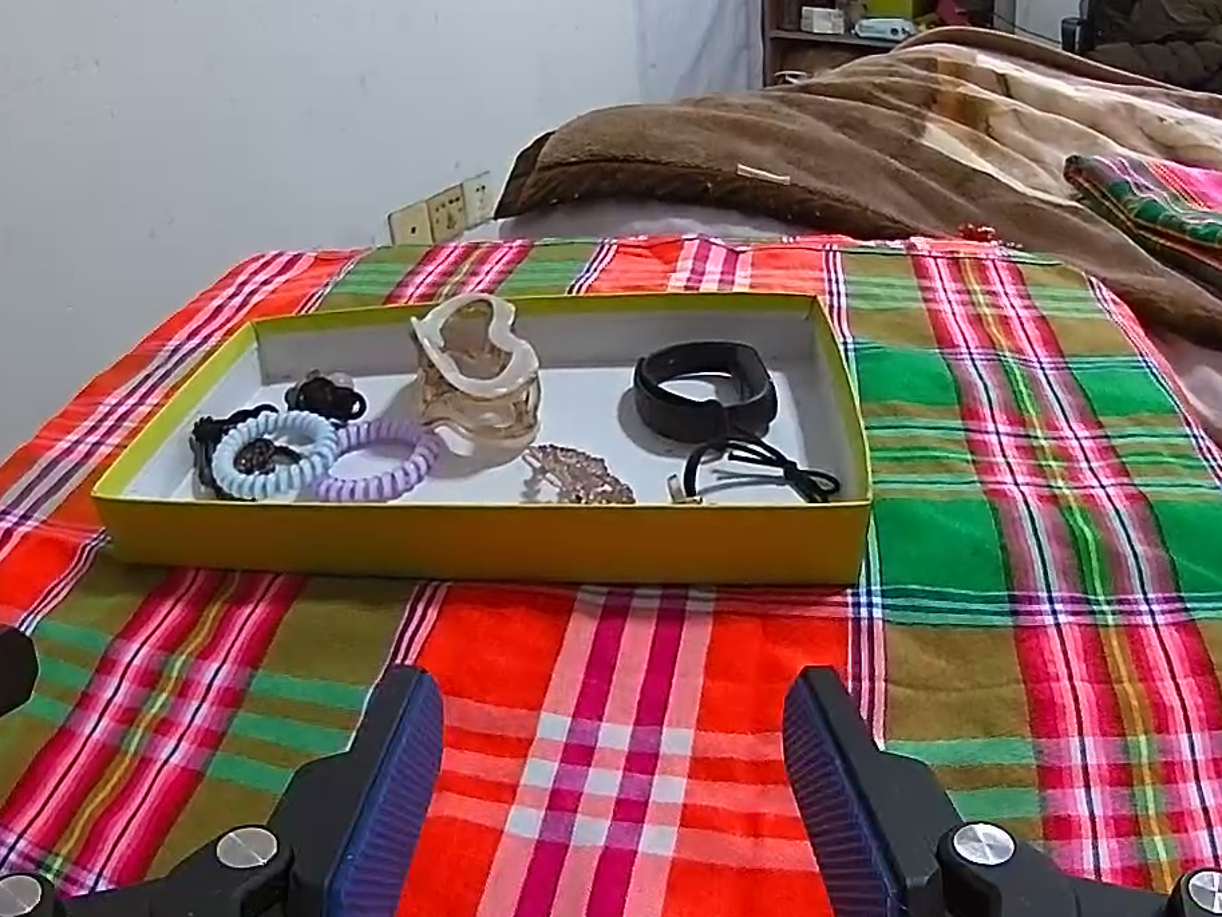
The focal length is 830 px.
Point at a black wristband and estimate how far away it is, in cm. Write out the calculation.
Location: (683, 419)
Edge pixels: (636, 399), (773, 386)
Apparent span = sqrt((773 - 636)**2 + (399 - 386)**2) = 138 px
Real span ~ 5.3 cm
Depth = focal length * real span / apparent span = 830 * 5.3 / 138 = 31.9 cm
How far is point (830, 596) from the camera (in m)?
0.245
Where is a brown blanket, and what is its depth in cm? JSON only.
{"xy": [944, 135], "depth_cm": 70.2}
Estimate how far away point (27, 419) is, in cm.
82.0
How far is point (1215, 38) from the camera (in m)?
1.511
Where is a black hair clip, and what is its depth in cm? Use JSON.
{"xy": [319, 395], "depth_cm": 33.8}
